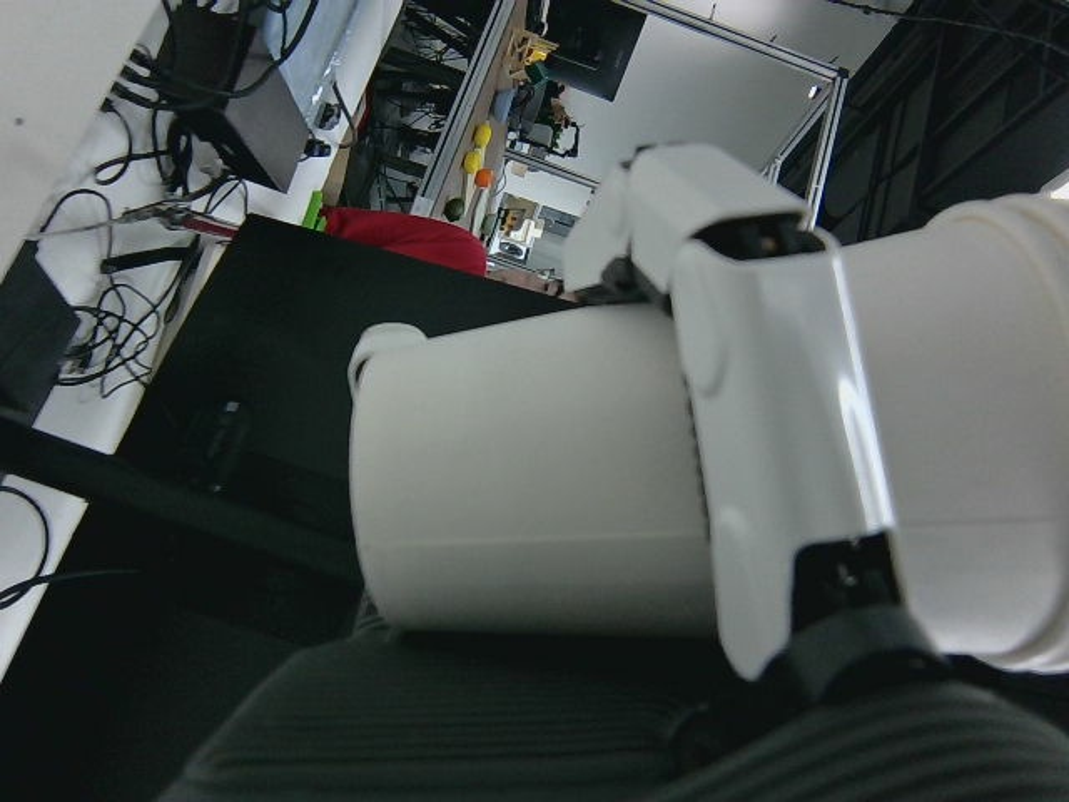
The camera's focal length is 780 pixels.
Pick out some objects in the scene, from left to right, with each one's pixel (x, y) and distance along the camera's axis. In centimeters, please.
black cable: [14, 593], 54.2 cm
black cable: [124, 338], 74.9 cm
black cable: [179, 142], 73.0 cm

